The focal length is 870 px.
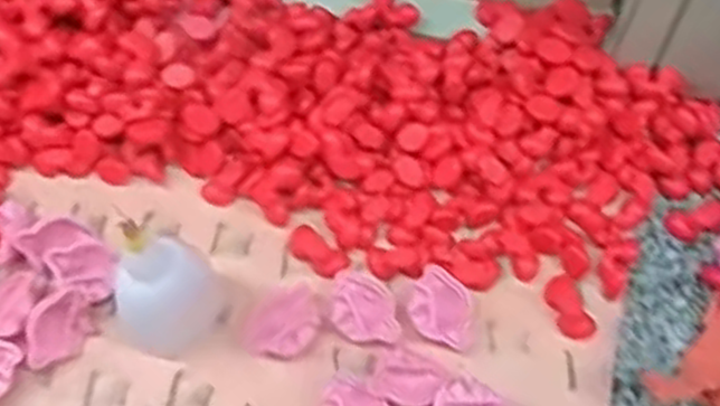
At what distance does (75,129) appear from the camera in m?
0.429

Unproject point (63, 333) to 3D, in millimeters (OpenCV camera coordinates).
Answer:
(-133, 59, 394)

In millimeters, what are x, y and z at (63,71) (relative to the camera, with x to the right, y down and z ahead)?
(-148, -66, 435)

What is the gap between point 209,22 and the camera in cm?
45.8

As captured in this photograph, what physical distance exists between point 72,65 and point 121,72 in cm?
2.6

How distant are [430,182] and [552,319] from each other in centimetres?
8.7

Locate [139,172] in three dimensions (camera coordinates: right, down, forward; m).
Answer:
(-0.110, -0.015, 0.436)

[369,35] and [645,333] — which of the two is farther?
[369,35]

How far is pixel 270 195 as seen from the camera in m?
0.414

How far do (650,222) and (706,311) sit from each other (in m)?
0.051

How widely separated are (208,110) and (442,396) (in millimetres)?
175

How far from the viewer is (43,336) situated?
1.277ft

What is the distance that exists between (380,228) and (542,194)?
0.081 m

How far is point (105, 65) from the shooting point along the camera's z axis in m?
0.430

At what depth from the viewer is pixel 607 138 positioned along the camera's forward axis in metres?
0.432

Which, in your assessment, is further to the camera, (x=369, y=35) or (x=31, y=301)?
(x=369, y=35)

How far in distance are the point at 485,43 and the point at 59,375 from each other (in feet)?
0.858

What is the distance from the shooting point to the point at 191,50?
453 mm

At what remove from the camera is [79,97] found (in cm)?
42.3

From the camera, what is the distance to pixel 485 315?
0.404 m
